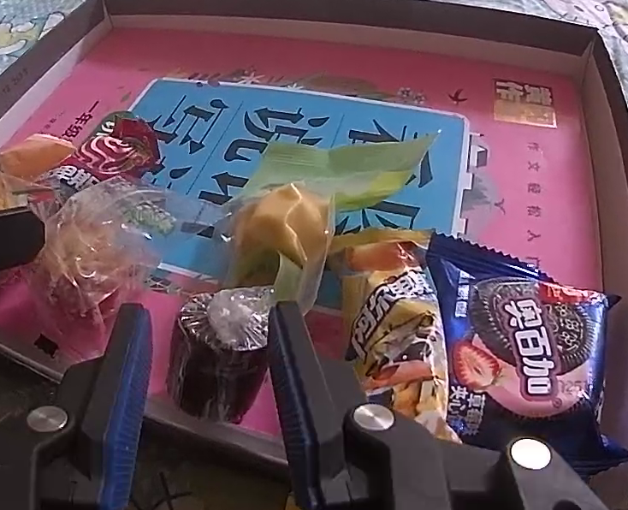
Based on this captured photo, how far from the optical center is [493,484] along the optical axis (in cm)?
7.5

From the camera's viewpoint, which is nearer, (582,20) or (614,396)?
(614,396)

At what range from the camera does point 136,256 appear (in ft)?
0.545

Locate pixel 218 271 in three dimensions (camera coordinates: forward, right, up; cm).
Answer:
(18.7, -3.4, -0.6)

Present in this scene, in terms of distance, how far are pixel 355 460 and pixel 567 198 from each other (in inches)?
6.45

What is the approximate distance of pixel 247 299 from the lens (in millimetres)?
141

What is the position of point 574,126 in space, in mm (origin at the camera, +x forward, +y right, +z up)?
(224, 126, 55)

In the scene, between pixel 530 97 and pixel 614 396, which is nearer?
pixel 614 396

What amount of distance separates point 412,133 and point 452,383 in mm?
128

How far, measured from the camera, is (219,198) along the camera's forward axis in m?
0.208

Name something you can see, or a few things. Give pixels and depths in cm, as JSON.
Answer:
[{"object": "small dark candy", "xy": [219, 355], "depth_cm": 13.4}, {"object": "green wrapper", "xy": [339, 158], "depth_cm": 20.2}]

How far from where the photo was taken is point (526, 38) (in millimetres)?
240

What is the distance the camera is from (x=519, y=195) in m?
0.203

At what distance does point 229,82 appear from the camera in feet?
0.841

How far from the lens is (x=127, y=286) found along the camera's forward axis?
16.9 cm

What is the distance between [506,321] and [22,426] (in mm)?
123

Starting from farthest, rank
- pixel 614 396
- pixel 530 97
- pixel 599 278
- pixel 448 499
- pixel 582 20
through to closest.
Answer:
pixel 582 20 → pixel 530 97 → pixel 599 278 → pixel 614 396 → pixel 448 499

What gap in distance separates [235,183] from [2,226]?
3.91 inches
